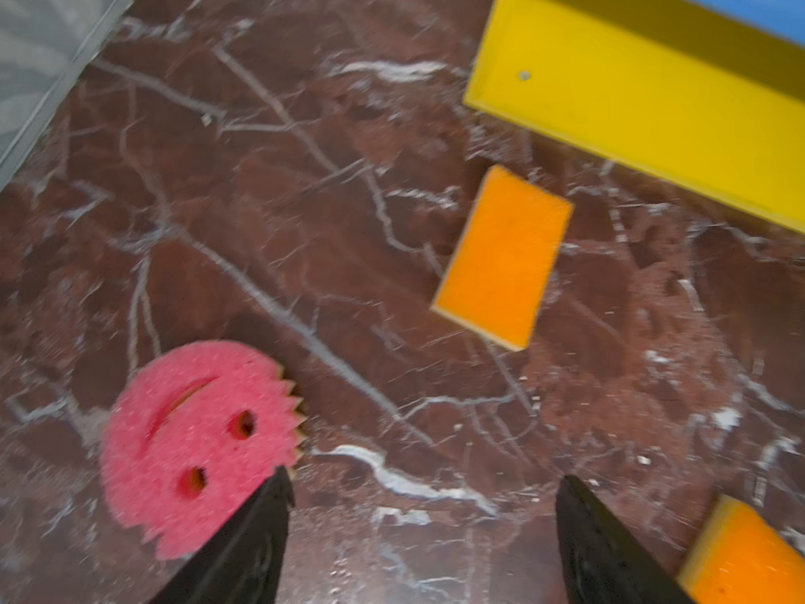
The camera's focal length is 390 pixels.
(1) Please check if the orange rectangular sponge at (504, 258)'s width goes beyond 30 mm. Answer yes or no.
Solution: Yes.
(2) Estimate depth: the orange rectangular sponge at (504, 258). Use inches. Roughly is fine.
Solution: I'd say 11 in.
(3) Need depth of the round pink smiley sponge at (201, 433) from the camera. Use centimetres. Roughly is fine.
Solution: 21 cm, roughly.
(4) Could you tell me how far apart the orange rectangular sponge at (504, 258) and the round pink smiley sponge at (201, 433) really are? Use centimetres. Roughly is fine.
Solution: The distance is about 21 cm.
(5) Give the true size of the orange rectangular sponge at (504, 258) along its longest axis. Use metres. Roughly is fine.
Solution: I'd say 0.12 m.
